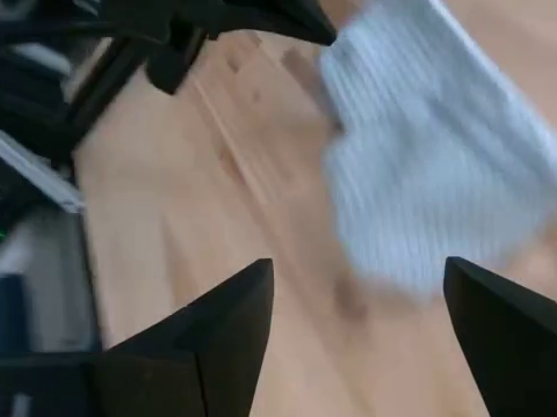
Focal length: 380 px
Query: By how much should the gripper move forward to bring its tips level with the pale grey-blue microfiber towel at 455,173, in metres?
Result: 0.122 metres in the pointing direction.
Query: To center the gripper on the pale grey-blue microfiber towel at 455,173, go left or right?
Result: I'd say right.
